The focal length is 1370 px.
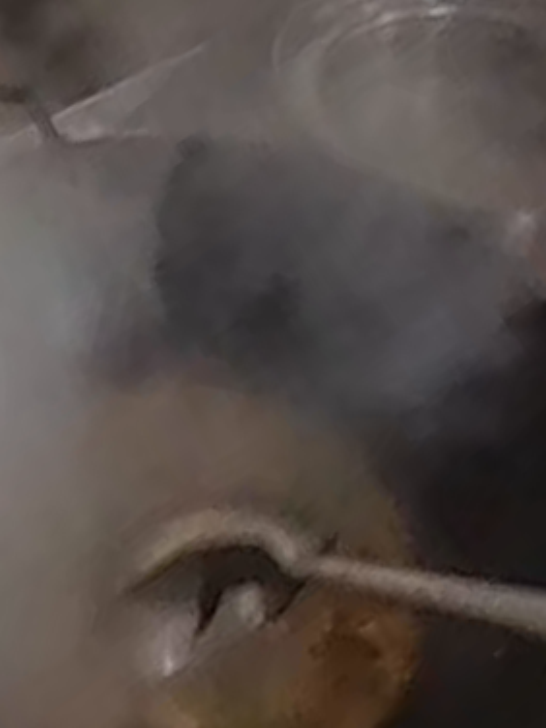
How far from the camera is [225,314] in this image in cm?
71.5

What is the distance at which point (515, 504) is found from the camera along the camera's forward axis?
2.323 feet

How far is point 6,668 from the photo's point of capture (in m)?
0.675

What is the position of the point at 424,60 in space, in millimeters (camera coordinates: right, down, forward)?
(123, -245, 1093)

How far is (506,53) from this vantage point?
111.9 centimetres

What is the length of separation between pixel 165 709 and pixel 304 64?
1.759ft

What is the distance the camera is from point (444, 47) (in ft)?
3.611

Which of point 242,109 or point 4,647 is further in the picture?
point 242,109

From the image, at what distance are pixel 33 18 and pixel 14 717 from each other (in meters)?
0.364

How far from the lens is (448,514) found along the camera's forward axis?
0.721 meters

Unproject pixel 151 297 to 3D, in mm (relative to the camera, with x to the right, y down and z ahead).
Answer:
(-62, -35, 708)

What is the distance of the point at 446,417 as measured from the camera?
0.707 m

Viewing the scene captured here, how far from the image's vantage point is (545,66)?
1117mm

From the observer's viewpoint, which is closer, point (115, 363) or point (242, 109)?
point (115, 363)

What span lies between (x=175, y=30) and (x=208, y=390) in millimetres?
383

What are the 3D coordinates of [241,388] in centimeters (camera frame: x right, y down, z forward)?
(-1.7, 1.2, 72.1)

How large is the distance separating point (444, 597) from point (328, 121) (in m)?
0.550

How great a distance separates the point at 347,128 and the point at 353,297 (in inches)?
15.05

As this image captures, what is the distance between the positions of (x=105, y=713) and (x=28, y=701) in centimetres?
3.7

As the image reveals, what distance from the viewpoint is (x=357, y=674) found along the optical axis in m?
0.689
